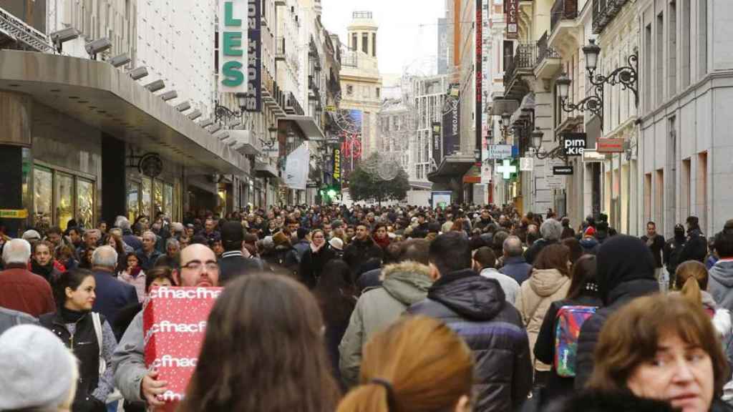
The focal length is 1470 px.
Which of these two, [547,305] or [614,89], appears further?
[614,89]

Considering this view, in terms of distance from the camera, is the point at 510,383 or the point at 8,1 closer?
the point at 510,383

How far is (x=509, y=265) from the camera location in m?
12.7

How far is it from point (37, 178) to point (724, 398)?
20.3m

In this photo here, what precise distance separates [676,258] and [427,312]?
14.2 m

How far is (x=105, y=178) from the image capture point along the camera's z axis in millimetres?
35625

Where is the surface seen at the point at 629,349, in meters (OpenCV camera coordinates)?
(0.73, 0.40, 4.05)

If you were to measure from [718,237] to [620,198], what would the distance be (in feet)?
90.0

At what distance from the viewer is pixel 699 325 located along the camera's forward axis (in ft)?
13.4

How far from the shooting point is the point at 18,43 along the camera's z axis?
24375mm

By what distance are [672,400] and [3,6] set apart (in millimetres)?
20870

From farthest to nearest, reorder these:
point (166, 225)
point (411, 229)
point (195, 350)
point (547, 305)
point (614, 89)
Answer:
1. point (614, 89)
2. point (166, 225)
3. point (411, 229)
4. point (547, 305)
5. point (195, 350)

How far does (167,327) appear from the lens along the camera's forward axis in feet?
20.5

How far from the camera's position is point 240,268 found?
9047mm

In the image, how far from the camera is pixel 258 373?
12.1ft

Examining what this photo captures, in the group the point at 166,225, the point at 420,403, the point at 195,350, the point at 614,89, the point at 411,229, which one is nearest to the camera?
the point at 420,403

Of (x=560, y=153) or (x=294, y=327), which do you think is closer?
(x=294, y=327)

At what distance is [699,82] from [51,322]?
1959 centimetres

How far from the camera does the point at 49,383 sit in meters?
3.77

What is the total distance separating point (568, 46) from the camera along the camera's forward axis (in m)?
49.3

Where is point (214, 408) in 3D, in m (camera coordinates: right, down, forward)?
(-0.39, 0.52, 3.77)

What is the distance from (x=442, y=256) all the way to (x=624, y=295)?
126 cm

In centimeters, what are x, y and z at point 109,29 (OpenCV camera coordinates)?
(-567, -390, 3250)
